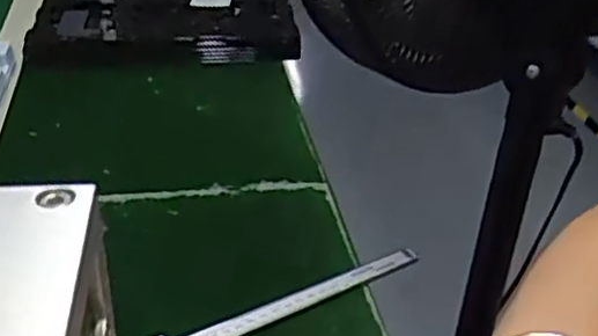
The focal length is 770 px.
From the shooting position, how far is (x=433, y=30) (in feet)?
2.06

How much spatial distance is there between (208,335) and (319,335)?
0.07 m

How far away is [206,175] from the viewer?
2.753 ft

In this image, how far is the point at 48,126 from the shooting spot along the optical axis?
73.4 centimetres

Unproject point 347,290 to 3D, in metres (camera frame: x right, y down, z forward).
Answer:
(0.035, 0.087, 0.546)

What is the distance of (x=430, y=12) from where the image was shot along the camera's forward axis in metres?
0.61

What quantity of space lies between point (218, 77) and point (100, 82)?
15.2 centimetres

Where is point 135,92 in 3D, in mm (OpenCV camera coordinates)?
(-174, -80, 814)

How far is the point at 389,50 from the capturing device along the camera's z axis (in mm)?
655

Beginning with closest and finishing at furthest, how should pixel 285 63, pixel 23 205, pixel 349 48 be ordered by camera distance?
pixel 23 205, pixel 349 48, pixel 285 63

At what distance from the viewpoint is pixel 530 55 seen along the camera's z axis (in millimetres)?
639

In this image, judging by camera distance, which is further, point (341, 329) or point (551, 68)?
point (551, 68)

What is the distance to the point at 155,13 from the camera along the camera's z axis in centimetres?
96.4

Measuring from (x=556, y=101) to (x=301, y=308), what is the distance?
0.32 meters

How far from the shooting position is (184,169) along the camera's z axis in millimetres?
837

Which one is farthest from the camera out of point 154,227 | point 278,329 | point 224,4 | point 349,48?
point 224,4

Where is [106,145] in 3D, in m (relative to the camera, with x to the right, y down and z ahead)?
(-0.208, -0.024, 0.824)

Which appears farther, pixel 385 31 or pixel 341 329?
pixel 385 31

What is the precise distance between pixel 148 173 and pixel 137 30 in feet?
0.65

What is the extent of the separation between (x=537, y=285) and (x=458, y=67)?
34.8cm

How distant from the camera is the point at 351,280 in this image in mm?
553

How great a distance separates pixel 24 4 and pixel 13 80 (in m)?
0.41

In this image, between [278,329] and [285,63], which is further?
[285,63]
